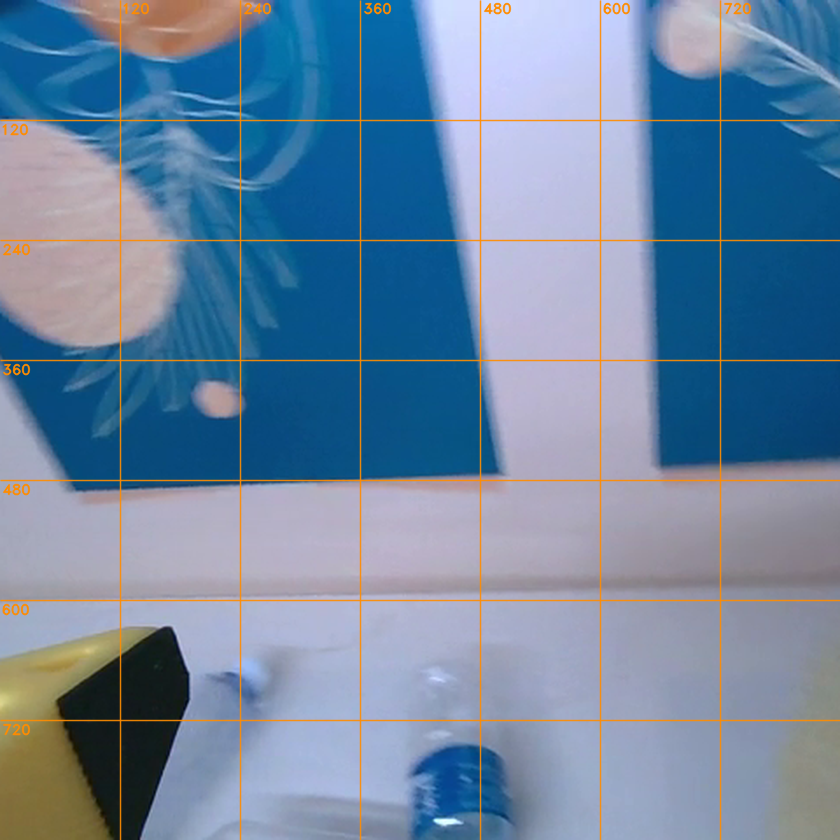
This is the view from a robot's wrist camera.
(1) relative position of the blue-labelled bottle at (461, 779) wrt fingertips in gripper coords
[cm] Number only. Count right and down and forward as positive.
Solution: -3.3, 31.1, 20.5
